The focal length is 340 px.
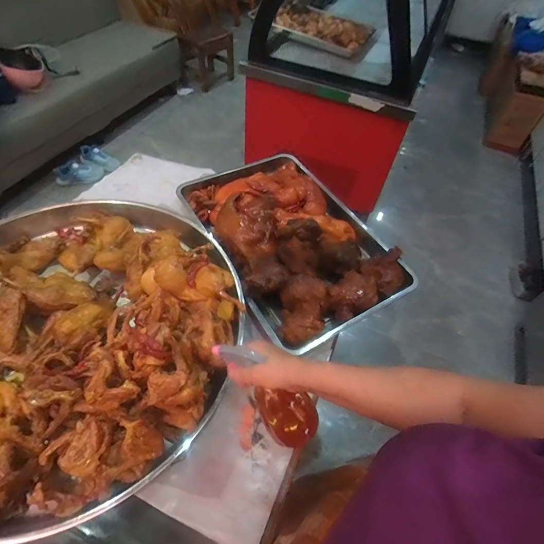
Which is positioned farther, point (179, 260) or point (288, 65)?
point (288, 65)

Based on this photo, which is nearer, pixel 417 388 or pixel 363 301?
pixel 417 388

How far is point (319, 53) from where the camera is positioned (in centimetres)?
174.5

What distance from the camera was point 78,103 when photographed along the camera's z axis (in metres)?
2.152

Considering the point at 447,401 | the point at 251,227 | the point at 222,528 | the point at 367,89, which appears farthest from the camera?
the point at 367,89

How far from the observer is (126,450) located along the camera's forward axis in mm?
485

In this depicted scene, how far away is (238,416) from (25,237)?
67.6cm

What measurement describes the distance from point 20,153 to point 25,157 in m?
0.030

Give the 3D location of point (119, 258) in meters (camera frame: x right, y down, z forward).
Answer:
(-0.358, -0.031, 0.794)

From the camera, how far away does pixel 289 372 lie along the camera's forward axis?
456 millimetres

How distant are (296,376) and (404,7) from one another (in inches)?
49.45

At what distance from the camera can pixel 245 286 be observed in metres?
0.738

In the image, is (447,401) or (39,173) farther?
(39,173)

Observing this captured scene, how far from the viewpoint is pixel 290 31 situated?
67.71 inches

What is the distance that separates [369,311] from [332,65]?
153.3 centimetres

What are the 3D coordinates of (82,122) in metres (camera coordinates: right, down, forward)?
(-1.221, -0.960, 2.184)

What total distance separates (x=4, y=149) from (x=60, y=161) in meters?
0.552

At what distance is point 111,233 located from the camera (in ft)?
2.718

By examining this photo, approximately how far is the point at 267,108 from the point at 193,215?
123.6cm

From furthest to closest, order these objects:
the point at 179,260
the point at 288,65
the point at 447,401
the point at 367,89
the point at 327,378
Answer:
the point at 288,65, the point at 367,89, the point at 179,260, the point at 327,378, the point at 447,401

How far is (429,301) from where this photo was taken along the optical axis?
5.885 feet

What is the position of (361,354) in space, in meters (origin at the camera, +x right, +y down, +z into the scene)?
(0.393, 0.359, 1.489)

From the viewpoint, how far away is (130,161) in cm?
110.1
